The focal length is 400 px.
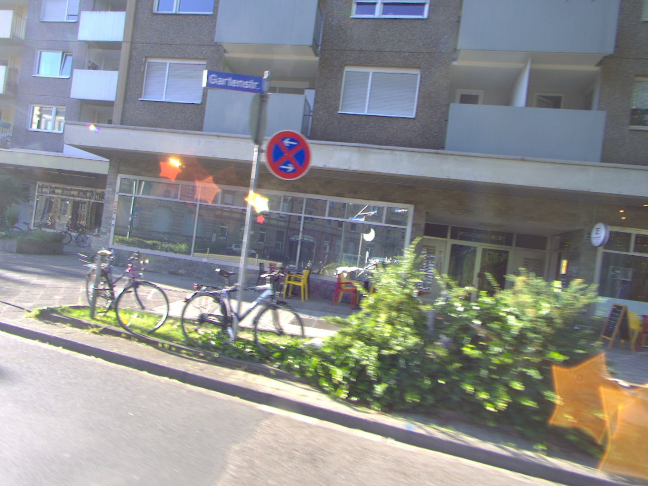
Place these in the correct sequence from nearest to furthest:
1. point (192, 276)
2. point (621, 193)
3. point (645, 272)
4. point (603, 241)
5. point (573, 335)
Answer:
point (573, 335), point (621, 193), point (603, 241), point (192, 276), point (645, 272)

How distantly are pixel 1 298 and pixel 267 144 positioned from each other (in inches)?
215

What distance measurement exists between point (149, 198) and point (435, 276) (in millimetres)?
9983

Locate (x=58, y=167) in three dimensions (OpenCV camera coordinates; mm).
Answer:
(-12374, -3369, 18498)

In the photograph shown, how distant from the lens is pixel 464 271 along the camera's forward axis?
19757mm

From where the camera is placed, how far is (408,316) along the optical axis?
164 inches

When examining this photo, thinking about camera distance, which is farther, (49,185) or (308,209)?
(49,185)

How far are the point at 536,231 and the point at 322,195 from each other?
655cm

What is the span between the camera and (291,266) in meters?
12.1

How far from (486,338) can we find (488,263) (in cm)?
1725

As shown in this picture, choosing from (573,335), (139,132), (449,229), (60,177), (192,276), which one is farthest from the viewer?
(60,177)

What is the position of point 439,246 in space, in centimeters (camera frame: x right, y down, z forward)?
(400, 14, 1397)

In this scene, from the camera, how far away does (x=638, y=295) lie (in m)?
16.9

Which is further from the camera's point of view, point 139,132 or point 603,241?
point 139,132

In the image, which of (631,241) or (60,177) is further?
(60,177)

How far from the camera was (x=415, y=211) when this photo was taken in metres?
11.5

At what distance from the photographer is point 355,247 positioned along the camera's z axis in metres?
11.7

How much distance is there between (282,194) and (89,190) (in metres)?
12.9

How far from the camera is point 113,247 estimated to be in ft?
43.2

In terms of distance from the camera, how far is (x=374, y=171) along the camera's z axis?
33.6 feet

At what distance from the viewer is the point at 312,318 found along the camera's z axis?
27.2 feet

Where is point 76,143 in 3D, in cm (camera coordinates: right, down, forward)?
(-745, -289, 1199)

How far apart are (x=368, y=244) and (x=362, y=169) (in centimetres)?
232
